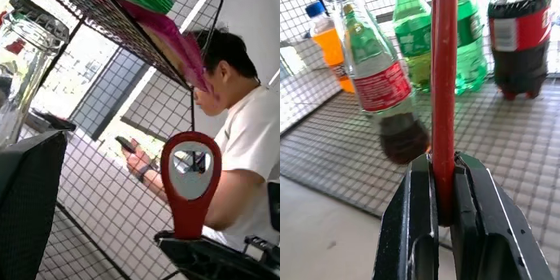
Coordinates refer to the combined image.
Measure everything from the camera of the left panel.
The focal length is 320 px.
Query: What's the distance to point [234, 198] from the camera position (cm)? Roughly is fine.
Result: 81 cm
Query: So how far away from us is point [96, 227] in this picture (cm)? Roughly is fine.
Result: 40 cm
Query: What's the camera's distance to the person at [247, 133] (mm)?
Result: 859 mm
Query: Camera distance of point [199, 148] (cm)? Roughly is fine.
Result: 20 cm
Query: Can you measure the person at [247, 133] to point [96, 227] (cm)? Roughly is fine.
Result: 59 cm
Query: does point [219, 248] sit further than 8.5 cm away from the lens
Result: Yes
